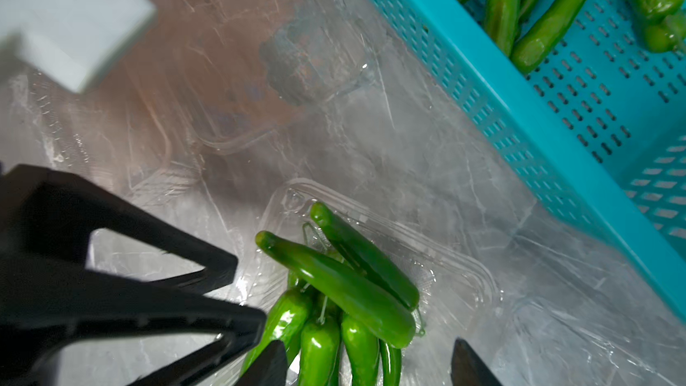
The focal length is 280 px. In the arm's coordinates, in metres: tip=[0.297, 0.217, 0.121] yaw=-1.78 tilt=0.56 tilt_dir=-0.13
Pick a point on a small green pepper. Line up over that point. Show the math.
Small green pepper: pixel (363, 300)
Going straight down, the gripper lands at: (373, 309)
Gap right in the picture: about -0.006 m
Gap up in the picture: about 0.005 m
Picture right, in the arm's axes = (cos(yaw), sin(yaw)) = (cos(-1.78), sin(-1.78)) = (-0.208, -0.978)
Picture up, in the arm's axes = (-sin(yaw), cos(yaw)) = (0.978, -0.208)
Move = gap right * picture right + gap up * picture up = -0.006 * (-0.208, -0.978) + 0.005 * (0.978, -0.208) = (0.006, 0.005) m
New position = tip + move = (0.297, 0.217) + (0.006, 0.005) = (0.303, 0.222) m
Length of the move = sqrt(0.006^2 + 0.005^2) = 0.008 m
Lined up before moving (within 0.02 m)? 0.008 < 0.02, so yes
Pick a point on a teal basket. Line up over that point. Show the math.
Teal basket: pixel (637, 144)
Going straight down, the gripper lands at: (373, 309)
Gap right in the picture: about 0.184 m
Gap up in the picture: about 0.097 m
Picture right, in the arm's axes = (cos(yaw), sin(yaw)) = (cos(-1.78), sin(-1.78)) = (-0.208, -0.978)
Picture up, in the arm's axes = (-sin(yaw), cos(yaw)) = (0.978, -0.208)
Move = gap right * picture right + gap up * picture up = 0.184 * (-0.208, -0.978) + 0.097 * (0.978, -0.208) = (0.057, -0.200) m
New position = tip + move = (0.297, 0.217) + (0.057, -0.200) = (0.354, 0.017) m
Length of the move = sqrt(0.057^2 + (-0.200)^2) = 0.208 m
Lined up before moving (within 0.02 m)? 0.208 >= 0.02, so no
